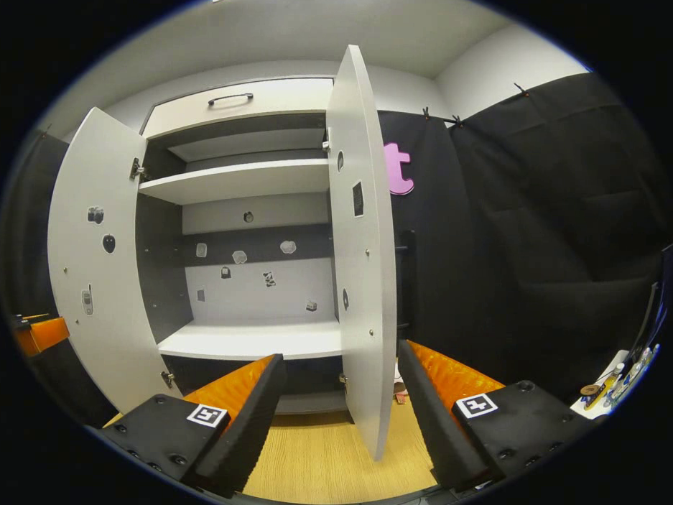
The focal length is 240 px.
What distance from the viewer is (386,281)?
99 mm

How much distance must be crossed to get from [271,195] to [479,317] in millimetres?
501

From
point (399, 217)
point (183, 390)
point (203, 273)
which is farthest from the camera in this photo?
point (399, 217)

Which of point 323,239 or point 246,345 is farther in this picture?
point 323,239

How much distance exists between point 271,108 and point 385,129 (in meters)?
0.308

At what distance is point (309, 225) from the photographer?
34.3 centimetres

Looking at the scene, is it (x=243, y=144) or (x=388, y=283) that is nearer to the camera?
(x=388, y=283)

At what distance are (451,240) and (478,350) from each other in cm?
30.3

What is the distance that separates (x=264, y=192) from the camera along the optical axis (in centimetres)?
30.2

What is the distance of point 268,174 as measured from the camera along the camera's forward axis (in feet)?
0.743

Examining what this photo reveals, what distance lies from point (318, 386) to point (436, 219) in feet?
1.317

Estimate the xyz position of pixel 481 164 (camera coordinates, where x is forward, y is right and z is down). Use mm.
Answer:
(375, 299, -207)

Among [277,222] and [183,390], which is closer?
[183,390]

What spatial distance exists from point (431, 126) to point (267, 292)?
52.0 cm

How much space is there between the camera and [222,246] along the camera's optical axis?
0.314 meters

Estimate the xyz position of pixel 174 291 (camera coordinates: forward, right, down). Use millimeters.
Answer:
(260, -225, 60)

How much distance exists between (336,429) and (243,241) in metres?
0.347

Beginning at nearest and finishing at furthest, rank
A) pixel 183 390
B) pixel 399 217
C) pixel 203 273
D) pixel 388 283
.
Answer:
pixel 388 283, pixel 183 390, pixel 203 273, pixel 399 217

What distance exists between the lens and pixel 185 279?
29.5 cm

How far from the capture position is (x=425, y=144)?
0.423 m

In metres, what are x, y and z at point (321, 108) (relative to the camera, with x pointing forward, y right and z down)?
(0.199, -0.016, -0.174)

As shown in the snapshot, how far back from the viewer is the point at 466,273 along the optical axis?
43.1 centimetres

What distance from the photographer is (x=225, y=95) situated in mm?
179
